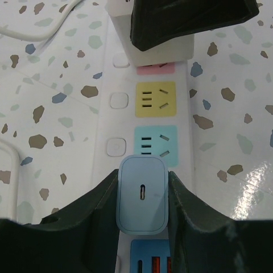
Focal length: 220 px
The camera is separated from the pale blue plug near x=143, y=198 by 117 mm.
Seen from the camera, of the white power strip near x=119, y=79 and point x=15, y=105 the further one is point x=15, y=105.
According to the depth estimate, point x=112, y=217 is 114 mm from the camera.
